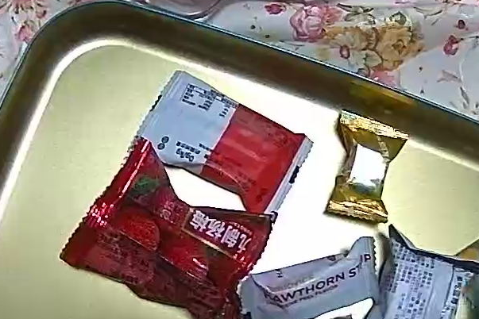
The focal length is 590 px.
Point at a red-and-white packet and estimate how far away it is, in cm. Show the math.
Pixel: (196, 130)
Endpoints: (152, 106), (293, 182)
Span in the image = √((293 - 152)² + (182 - 106)²) = 160 px
Actual span ≈ 7.7 cm
Depth = focal length · actual span / span in the image = 590 · 7.7 / 160 = 28.4 cm
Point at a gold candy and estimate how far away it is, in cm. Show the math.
Pixel: (372, 144)
Endpoints: (351, 217), (373, 121)
Span in the image = √((373 - 351)² + (217 - 121)²) = 98 px
Actual span ≈ 4.9 cm
Depth = focal length · actual span / span in the image = 590 · 4.9 / 98 = 29.5 cm
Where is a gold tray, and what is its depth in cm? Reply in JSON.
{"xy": [6, 309], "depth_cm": 25.2}
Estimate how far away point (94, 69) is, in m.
0.280
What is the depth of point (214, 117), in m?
0.277
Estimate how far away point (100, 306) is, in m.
0.259
